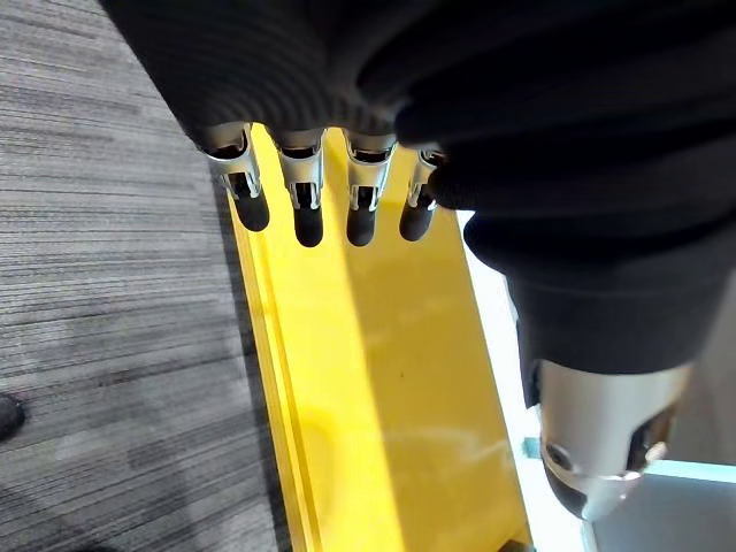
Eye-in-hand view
Pixel (214, 368) is at a depth of 55.7 cm.
Pixel (165, 412) is at a depth of 50.8 cm.
Pixel (465, 365) is at a depth of 52.8 cm.
Pixel (308, 208) is at a depth of 15.6 cm.
